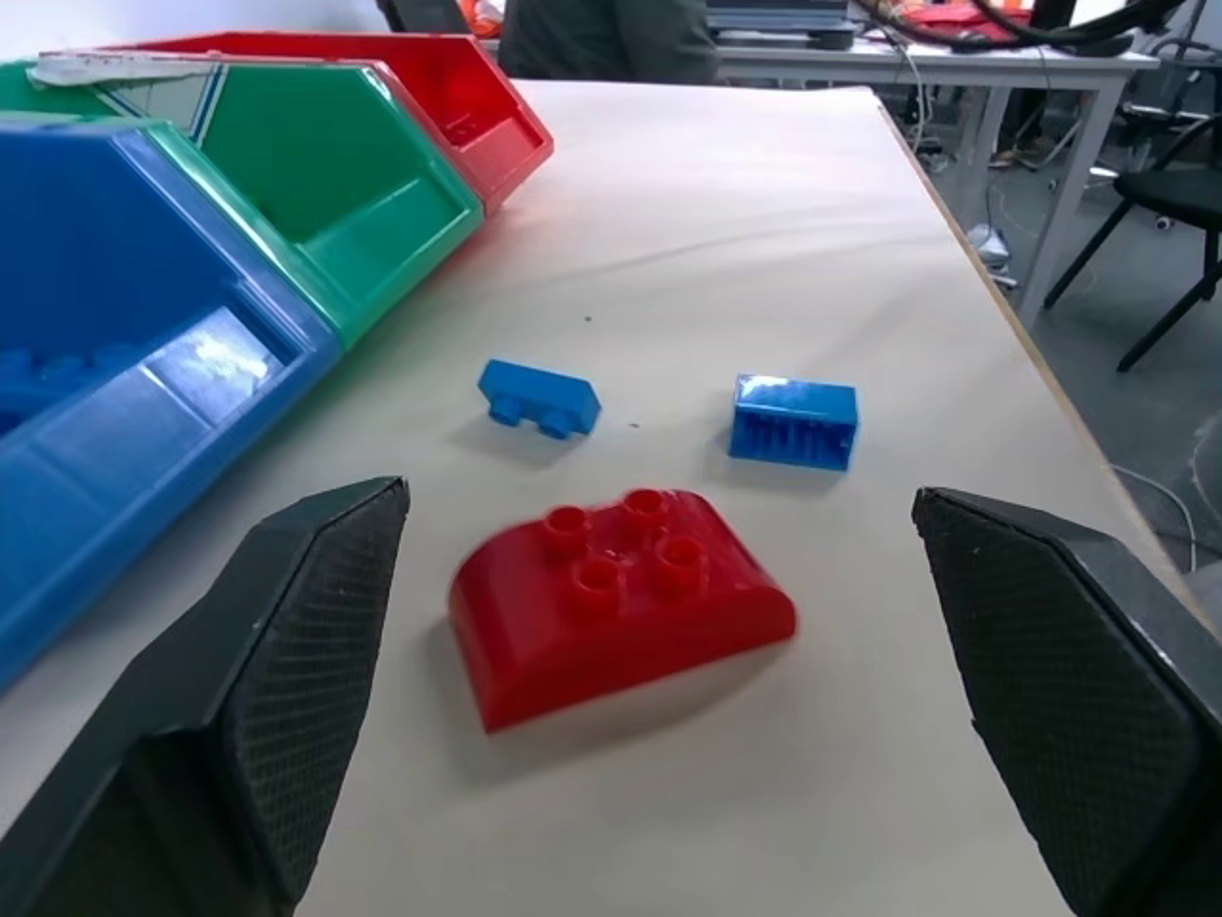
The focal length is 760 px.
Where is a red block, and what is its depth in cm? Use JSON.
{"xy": [579, 606], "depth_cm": 13.2}
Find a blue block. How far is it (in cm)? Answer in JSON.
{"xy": [791, 421], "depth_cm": 19.6}
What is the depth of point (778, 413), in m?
0.20
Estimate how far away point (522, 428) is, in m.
0.22
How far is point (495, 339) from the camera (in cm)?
26.6
